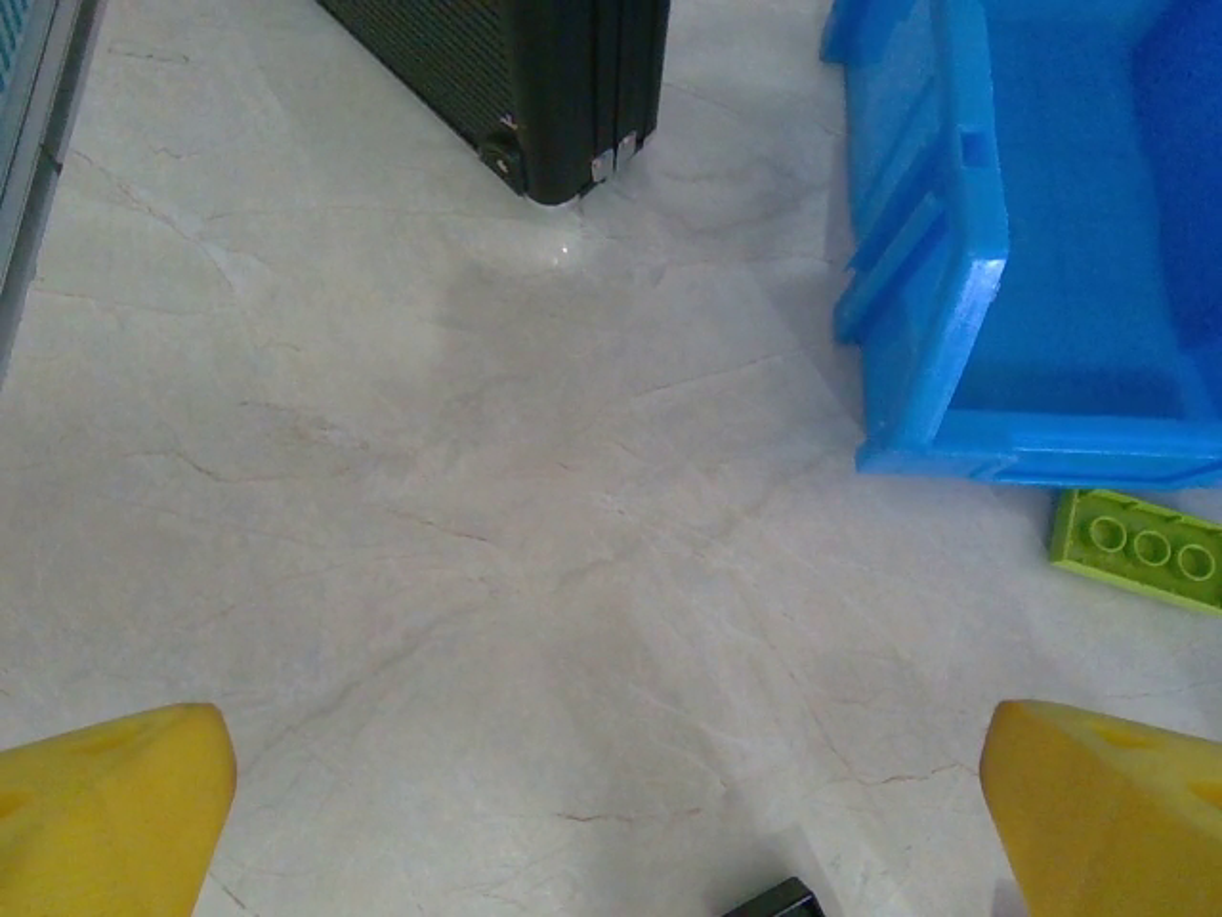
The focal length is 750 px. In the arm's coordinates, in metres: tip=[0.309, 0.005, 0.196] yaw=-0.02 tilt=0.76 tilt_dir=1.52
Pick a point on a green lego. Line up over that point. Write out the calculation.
Green lego: at (1142, 551)
Where the gripper would land: (589, 716)
Gap right in the picture ≈ 0.203 m
Gap up in the picture ≈ 0.055 m
Picture right, in the arm's axes = (cos(yaw), sin(yaw)) = (cos(-0.02), sin(-0.02)) = (1.000, -0.020)
Picture up, in the arm's axes = (-sin(yaw), cos(yaw)) = (0.020, 1.000)
Move = gap right × picture right + gap up × picture up = 0.203 × (1.000, -0.020) + 0.055 × (0.020, 1.000) = (0.204, 0.051) m
Goal = tip + move = (0.309, 0.005) + (0.204, 0.051) = (0.513, 0.056) m
Length of the move = √(0.204² + 0.051²) = 0.210 m
Lined up to begin with (within 0.02 m)? 0.210 ≥ 0.02, so no
